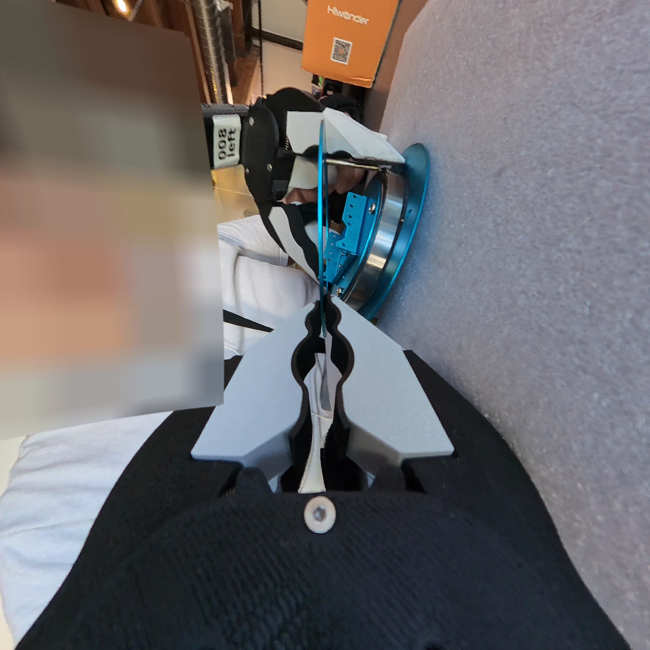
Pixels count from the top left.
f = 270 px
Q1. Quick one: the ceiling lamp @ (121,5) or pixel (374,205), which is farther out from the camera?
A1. My answer is the ceiling lamp @ (121,5).

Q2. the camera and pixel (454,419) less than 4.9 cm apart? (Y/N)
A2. N

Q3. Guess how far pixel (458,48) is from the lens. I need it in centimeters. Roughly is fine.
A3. About 12 cm.

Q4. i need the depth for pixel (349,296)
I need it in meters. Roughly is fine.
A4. 0.15 m, roughly.

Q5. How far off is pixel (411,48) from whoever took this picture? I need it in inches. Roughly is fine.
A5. 7 in.

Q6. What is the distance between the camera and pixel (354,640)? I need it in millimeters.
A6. Pixel (354,640) sits about 37 mm away.

